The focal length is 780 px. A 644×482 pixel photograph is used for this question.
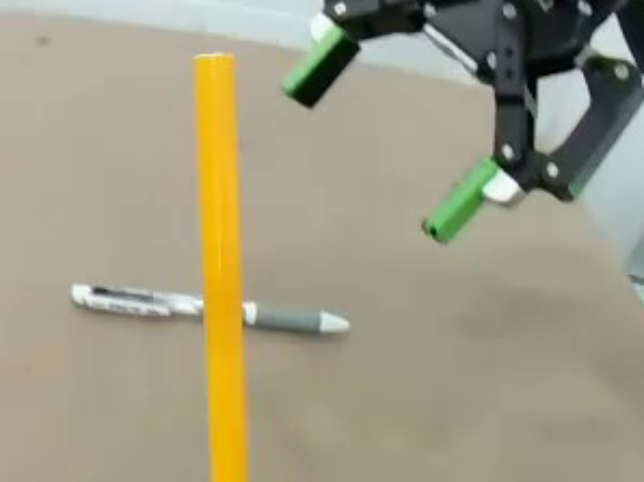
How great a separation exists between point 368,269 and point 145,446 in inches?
7.41

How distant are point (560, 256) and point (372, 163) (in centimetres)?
14.9

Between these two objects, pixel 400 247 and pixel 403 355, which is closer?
pixel 403 355

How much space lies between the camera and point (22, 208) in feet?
1.39

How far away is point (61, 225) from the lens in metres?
0.42

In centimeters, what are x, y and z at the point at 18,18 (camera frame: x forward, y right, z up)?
(65.5, -26.7, 20.9)

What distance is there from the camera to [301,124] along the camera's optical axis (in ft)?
1.94

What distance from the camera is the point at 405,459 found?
342mm

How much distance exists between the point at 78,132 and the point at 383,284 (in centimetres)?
22.7

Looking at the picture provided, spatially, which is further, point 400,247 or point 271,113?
point 271,113

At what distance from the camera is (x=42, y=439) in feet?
0.98

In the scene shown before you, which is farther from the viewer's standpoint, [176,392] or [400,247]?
[400,247]

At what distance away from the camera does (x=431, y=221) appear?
11.78 inches

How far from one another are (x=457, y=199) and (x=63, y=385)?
185 millimetres

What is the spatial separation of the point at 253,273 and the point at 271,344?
0.06 metres

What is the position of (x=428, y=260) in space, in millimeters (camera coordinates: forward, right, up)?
(482, 66, -11)

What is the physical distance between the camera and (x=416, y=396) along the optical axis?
377 millimetres

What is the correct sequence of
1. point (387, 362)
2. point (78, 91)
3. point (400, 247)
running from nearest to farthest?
point (387, 362)
point (400, 247)
point (78, 91)

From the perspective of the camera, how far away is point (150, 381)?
13.42 inches

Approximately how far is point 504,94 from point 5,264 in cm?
25.8

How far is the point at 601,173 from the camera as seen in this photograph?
5.710ft

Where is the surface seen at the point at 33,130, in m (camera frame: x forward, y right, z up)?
(0.498, -0.190, 0.078)

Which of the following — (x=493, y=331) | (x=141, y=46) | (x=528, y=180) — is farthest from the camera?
(x=141, y=46)
